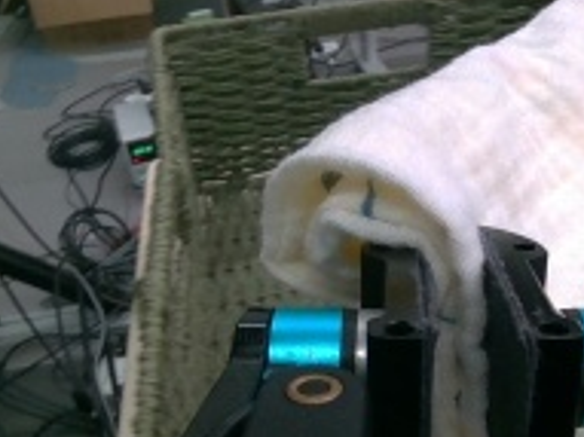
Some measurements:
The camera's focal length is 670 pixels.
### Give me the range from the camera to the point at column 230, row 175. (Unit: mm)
462 millimeters

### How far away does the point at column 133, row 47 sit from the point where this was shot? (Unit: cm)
249.9 centimeters

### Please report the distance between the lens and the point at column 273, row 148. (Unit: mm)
456 millimeters

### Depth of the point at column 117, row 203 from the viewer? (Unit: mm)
1698 millimeters

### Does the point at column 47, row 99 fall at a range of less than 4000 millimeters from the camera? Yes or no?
yes

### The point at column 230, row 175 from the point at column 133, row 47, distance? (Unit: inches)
85.8 inches

